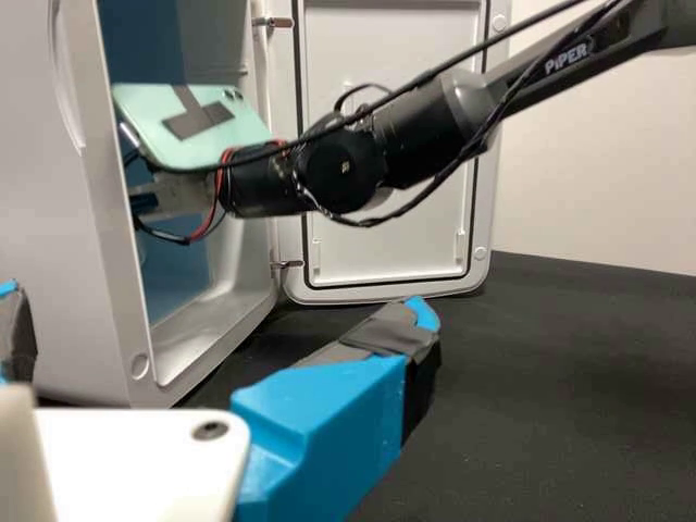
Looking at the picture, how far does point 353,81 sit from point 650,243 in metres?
0.476

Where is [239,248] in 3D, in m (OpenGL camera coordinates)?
(-0.123, 0.016, -0.563)

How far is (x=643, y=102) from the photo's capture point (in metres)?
0.649

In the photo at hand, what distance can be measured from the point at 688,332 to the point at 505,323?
187 millimetres

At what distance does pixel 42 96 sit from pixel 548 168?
2.117 ft

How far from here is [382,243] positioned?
58.0 centimetres

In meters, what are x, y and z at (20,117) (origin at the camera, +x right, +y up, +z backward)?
(-0.195, 0.087, -0.295)

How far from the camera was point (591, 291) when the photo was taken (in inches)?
24.82

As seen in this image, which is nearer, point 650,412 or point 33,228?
point 33,228

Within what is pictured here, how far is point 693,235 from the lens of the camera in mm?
658

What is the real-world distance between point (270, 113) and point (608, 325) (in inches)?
16.99

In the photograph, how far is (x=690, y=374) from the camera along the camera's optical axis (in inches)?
17.58

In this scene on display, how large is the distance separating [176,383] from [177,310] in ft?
0.475

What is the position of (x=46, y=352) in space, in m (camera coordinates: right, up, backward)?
(-0.217, -0.065, -0.357)

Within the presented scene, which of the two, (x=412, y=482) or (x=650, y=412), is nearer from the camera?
(x=412, y=482)

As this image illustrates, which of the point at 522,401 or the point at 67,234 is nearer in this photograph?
the point at 67,234

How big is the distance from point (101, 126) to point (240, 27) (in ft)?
0.772

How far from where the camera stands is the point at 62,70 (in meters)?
0.278

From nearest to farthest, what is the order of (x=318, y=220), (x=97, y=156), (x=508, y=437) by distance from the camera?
(x=97, y=156) < (x=508, y=437) < (x=318, y=220)

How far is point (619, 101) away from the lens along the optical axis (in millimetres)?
661

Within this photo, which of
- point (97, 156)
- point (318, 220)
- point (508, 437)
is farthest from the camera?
point (318, 220)

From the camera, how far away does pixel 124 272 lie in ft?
1.080

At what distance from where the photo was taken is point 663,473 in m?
0.332
